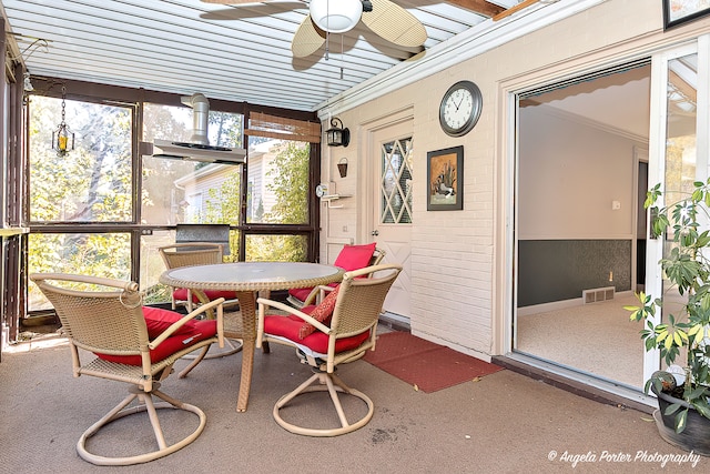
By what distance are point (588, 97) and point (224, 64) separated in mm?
3809

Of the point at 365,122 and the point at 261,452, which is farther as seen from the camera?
the point at 365,122

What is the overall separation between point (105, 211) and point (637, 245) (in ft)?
23.2

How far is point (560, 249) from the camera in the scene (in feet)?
16.1

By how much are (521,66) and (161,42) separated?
2.98 meters

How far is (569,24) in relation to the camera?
269 cm

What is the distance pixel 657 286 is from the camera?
232 cm

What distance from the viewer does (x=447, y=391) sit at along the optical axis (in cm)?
266

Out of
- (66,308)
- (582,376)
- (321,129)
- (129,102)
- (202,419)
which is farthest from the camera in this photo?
(321,129)

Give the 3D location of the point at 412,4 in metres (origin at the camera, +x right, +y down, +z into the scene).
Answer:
(0.40, -1.63, 2.86)

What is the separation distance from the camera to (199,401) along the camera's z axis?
2514 mm

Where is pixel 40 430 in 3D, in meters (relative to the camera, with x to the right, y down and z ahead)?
(-1.67, 1.02, 2.15)

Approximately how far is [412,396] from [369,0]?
2.33 m

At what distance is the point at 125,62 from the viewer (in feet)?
12.9

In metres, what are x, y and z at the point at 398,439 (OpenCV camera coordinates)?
(0.22, 1.03, 2.08)

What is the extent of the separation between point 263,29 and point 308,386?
277 cm

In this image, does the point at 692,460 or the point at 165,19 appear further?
the point at 165,19

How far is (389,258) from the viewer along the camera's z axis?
4.61m

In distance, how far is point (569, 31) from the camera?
8.82 ft

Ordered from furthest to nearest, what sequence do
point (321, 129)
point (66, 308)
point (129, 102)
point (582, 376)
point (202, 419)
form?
point (321, 129), point (129, 102), point (582, 376), point (202, 419), point (66, 308)

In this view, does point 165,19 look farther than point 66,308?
Yes

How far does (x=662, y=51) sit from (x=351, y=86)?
309cm

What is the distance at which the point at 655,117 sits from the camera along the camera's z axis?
2338 mm
